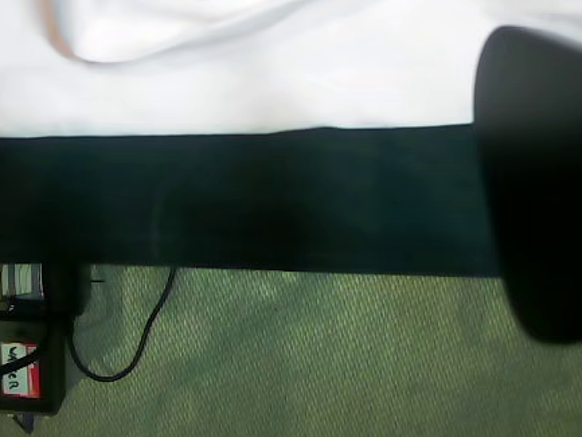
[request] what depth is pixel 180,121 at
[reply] About 20.1 centimeters.
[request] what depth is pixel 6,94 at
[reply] About 19.0 centimeters.
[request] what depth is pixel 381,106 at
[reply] About 20.6 centimeters.
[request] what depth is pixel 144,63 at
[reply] About 19.2 centimeters.
